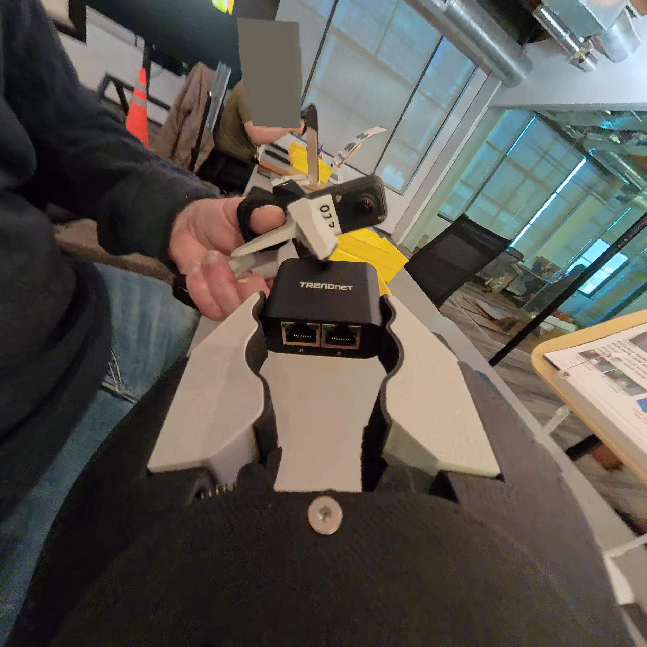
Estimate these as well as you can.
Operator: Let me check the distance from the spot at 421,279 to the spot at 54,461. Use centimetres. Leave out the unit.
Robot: 155.9
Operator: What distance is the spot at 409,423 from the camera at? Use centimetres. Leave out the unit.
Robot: 7.0
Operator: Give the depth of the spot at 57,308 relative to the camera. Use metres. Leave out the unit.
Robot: 0.226
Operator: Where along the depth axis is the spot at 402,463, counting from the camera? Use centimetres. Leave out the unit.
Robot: 6.9
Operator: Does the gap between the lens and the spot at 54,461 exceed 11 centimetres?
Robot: Yes
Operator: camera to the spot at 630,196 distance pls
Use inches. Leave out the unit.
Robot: 188.2
